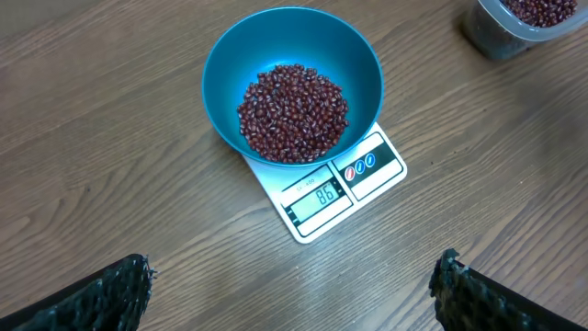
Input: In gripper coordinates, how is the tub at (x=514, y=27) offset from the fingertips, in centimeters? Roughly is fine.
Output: Right: 25 centimetres, then up: 7 centimetres, then forward: 30 centimetres.
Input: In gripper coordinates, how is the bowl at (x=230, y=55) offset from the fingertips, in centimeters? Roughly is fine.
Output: Left: 7 centimetres, then up: 4 centimetres, then forward: 25 centimetres.
